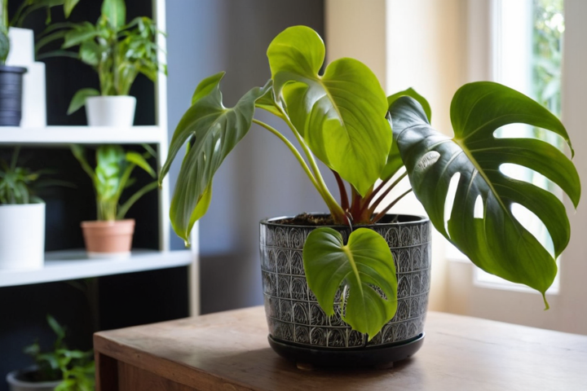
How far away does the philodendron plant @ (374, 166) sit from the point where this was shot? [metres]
1.098 m.
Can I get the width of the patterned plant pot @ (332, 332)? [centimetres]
It's about 16.9 cm across.
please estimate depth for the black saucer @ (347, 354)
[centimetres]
The depth is 121.4 cm.
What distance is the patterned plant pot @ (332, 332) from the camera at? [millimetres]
It's roughly 1212 mm from the lens.
